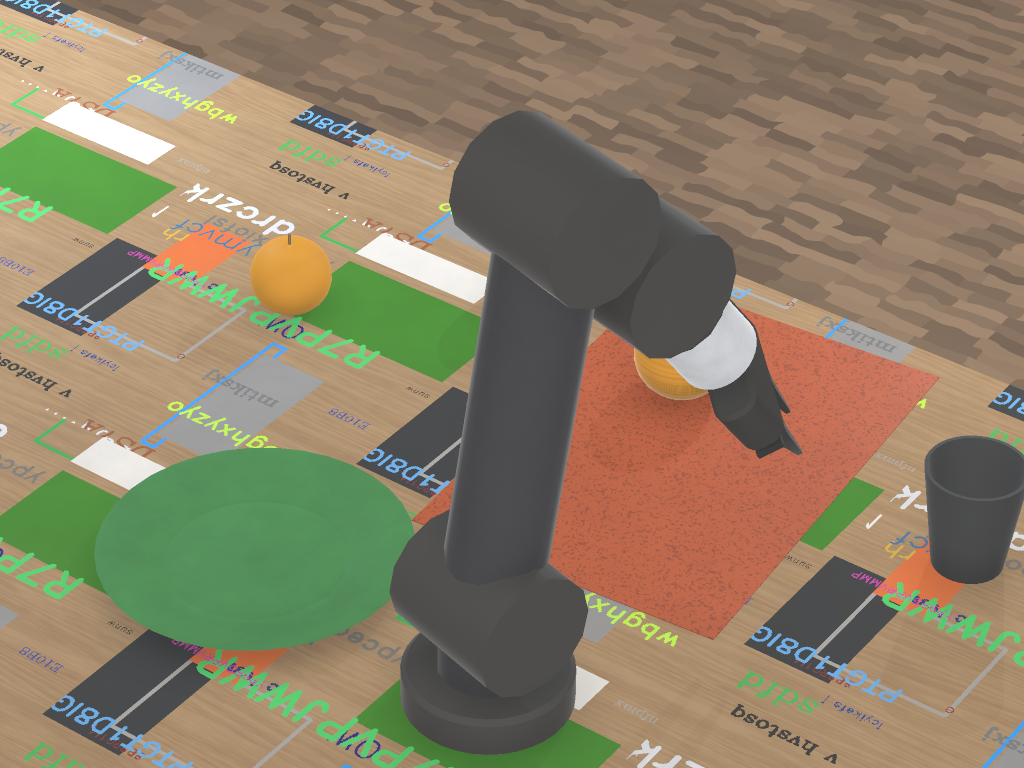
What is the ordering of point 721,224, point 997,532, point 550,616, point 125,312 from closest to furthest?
point 550,616, point 997,532, point 125,312, point 721,224

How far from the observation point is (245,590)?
8.346 ft

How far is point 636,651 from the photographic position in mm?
2496

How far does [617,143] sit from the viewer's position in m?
4.350

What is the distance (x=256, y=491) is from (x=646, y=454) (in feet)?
1.052

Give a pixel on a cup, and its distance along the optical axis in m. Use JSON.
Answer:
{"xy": [972, 506], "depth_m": 2.503}

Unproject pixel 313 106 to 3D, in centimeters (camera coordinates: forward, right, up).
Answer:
(312.3, -18.8, 26.3)

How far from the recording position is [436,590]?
2.363 metres

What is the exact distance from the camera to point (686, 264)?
229.5cm

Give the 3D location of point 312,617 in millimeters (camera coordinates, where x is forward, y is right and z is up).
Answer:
(2510, -152, -178)

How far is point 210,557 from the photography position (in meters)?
2.576

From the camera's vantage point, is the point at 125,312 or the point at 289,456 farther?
the point at 125,312

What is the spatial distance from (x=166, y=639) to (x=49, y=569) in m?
0.128

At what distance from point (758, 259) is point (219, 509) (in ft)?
5.331

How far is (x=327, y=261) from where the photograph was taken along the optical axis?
2.830 m

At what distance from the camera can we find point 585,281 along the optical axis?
2206mm

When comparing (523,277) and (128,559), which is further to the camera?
(128,559)

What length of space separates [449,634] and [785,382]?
530 mm
